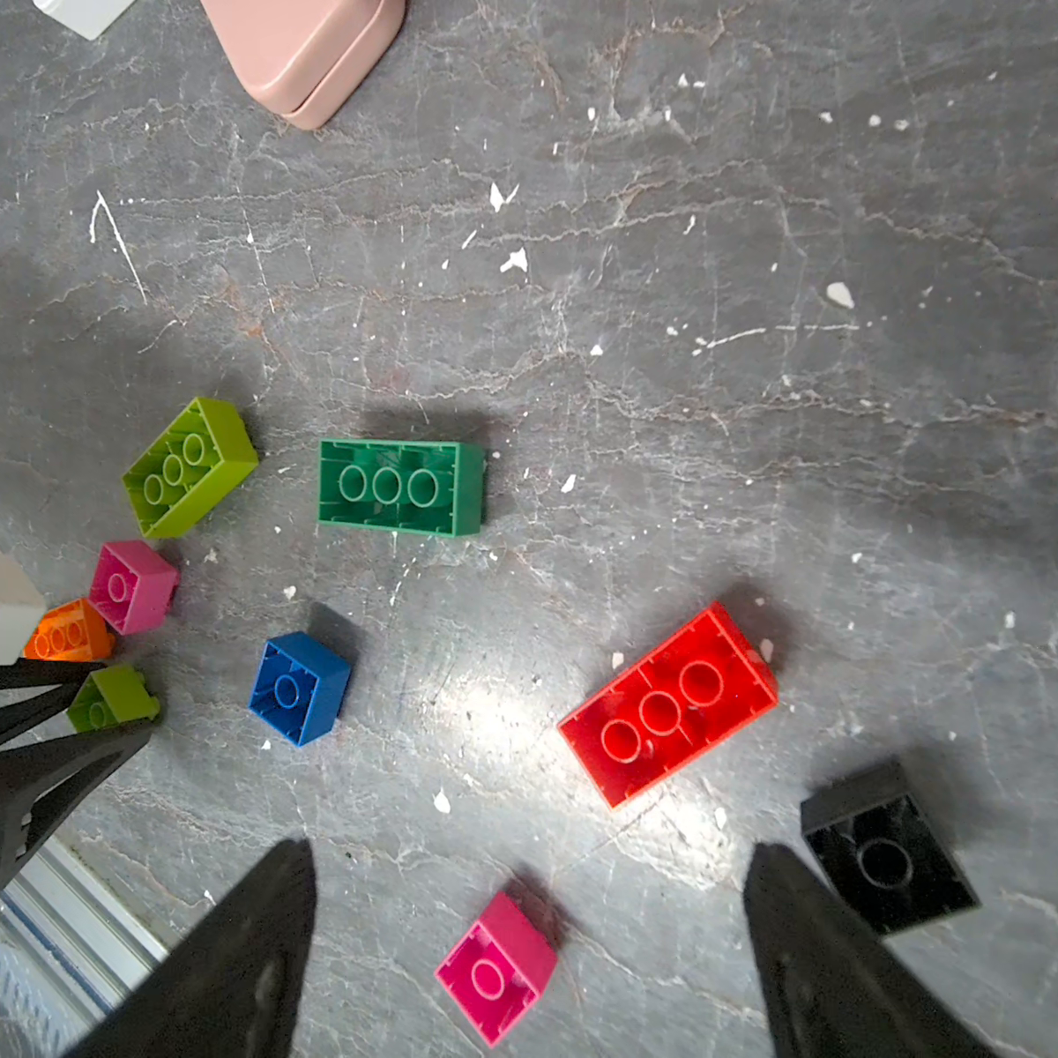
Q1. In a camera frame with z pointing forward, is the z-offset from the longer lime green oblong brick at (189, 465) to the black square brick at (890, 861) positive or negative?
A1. negative

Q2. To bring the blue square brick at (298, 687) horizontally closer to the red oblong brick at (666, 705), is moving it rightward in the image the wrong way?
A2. no

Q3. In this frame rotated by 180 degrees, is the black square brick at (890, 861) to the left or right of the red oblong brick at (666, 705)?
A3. left

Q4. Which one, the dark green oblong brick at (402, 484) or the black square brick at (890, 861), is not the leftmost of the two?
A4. the black square brick

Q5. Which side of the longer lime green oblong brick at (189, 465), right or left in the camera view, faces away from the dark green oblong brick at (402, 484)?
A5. left

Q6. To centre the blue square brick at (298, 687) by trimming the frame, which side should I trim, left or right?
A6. right

